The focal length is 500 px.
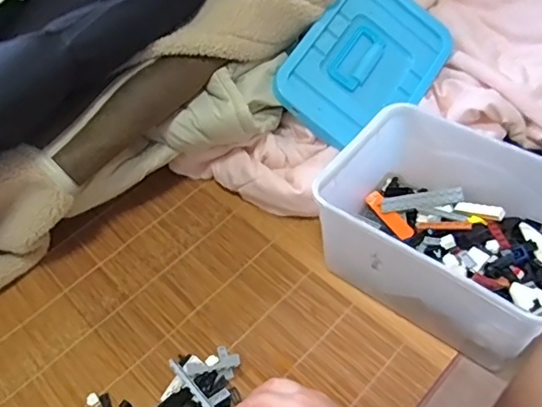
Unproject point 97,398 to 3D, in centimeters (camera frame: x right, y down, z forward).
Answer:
(-15.5, 17.4, 43.7)

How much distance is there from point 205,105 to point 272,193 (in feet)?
0.366

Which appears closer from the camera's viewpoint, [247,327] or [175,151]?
[247,327]

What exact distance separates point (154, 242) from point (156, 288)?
59 mm

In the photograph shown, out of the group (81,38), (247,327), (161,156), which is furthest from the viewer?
(161,156)

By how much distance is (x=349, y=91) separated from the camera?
22.30 inches

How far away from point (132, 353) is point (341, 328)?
19.9 centimetres

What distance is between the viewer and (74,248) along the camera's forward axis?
55.1 centimetres

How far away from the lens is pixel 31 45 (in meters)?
0.406

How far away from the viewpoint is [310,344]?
455 millimetres

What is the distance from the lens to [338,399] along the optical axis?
0.420 m

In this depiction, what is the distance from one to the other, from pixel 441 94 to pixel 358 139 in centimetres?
18.1

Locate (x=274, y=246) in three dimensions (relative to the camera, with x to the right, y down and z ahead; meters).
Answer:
(0.003, 0.047, 0.528)

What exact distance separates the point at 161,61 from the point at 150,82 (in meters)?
0.023

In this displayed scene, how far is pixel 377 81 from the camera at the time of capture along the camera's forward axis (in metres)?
0.580

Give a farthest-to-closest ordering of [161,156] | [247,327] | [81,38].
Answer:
[161,156], [247,327], [81,38]

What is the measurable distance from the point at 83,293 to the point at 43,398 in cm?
10.8

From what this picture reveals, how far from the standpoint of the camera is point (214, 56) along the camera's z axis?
504 millimetres

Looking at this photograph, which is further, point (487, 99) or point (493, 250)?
point (487, 99)

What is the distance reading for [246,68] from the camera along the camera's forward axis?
551 mm

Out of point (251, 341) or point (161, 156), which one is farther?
point (161, 156)

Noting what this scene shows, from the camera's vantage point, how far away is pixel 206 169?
23.15 inches

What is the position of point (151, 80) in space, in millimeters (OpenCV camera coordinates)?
(-116, -118, 490)
